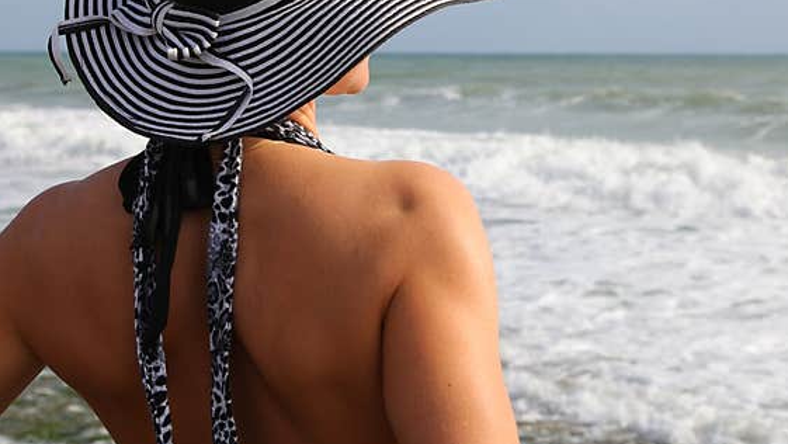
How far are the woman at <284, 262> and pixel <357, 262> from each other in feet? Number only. 0.2
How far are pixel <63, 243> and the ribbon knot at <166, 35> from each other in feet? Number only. 0.7
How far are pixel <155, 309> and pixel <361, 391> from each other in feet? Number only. 0.6
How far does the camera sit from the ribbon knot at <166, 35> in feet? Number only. 4.9
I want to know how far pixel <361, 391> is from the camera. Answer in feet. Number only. 4.7
